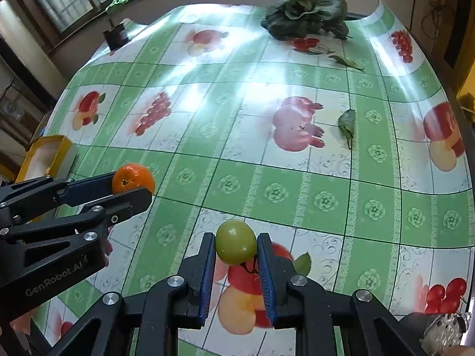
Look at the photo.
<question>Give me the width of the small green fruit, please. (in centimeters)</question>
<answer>2.2 centimeters</answer>
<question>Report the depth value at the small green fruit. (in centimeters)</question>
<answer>11.0 centimeters</answer>
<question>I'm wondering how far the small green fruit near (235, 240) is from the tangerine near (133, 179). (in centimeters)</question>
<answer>9.1 centimeters</answer>
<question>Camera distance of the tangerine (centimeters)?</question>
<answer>14.9 centimeters</answer>
